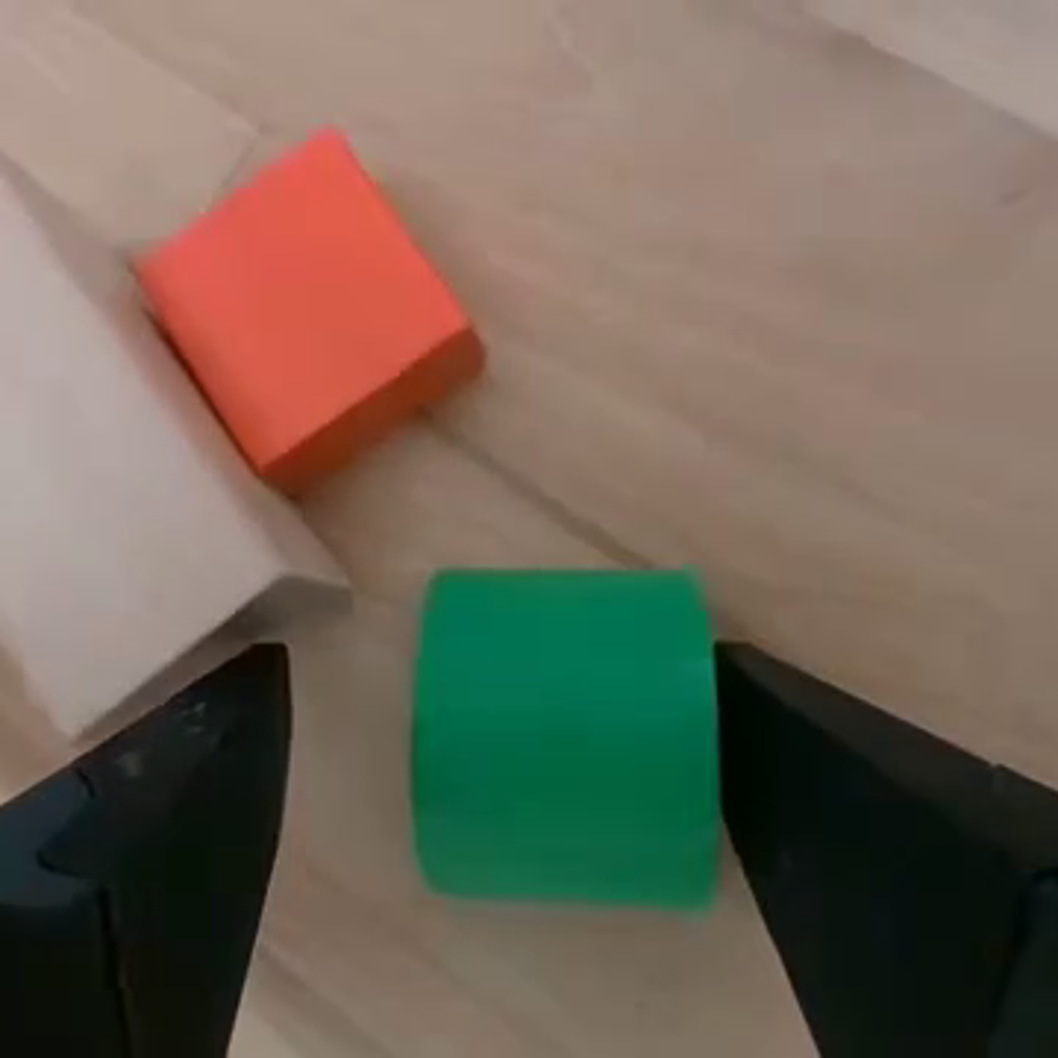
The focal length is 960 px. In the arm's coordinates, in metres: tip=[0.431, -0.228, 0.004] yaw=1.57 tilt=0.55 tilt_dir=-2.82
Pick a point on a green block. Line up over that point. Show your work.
Green block: pixel (565, 733)
Going straight down, the gripper lands at: (495, 703)
Gap right in the image ≈ 0.009 m
Gap up in the image ≈ -0.003 m
Image right, in the arm's axes = (cos(yaw), sin(yaw)) = (cos(1.57), sin(1.57)) = (0.001, 1.000)
Image up, in the arm's axes = (-sin(yaw), cos(yaw)) = (-1.000, 0.001)
Move = gap right × image right + gap up × image up = 0.009 × (0.001, 1.000) + (-0.003) × (-1.000, 0.001) = (0.003, 0.009) m
Target = tip + move = (0.431, -0.228) + (0.003, 0.009) = (0.434, -0.219) m
Distance to move = √(0.003² + 0.009²) = 0.009 m
Lined up to begin with (within 0.02 m)? 0.009 < 0.02, so yes
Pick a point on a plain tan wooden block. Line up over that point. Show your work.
Plain tan wooden block: pixel (127, 548)
Going straight down, the gripper lands at: (495, 703)
Gap right in the image ≈ -0.031 m
Gap up in the image ≈ 0.015 m
Image right, in the arm's axes = (cos(yaw), sin(yaw)) = (cos(1.57), sin(1.57)) = (0.001, 1.000)
Image up, in the arm's axes = (-sin(yaw), cos(yaw)) = (-1.000, 0.001)
Move = gap right × image right + gap up × image up = -0.031 × (0.001, 1.000) + 0.015 × (-1.000, 0.001) = (-0.015, -0.031) m
Target = tip + move = (0.431, -0.228) + (-0.015, -0.031) = (0.416, -0.259) m
Distance to move = √((-0.015)² + (-0.031)²) = 0.034 m
Lined up to begin with (within 0.02 m)? 0.034 ≥ 0.02, so no
